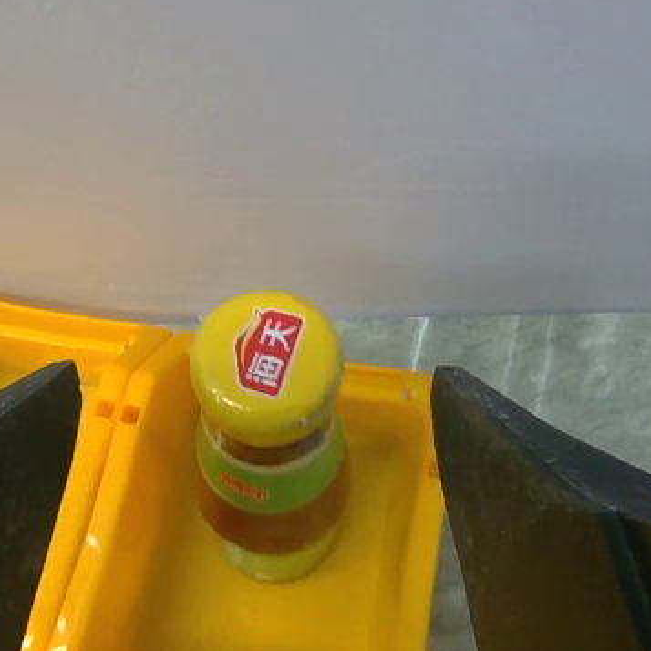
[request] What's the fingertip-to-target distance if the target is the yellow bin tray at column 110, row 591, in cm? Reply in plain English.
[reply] The gap is 14.2 cm.
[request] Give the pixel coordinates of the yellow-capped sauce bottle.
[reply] column 265, row 442
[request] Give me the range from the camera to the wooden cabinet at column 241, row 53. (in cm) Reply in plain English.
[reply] I don't see the wooden cabinet anywhere in the frame.
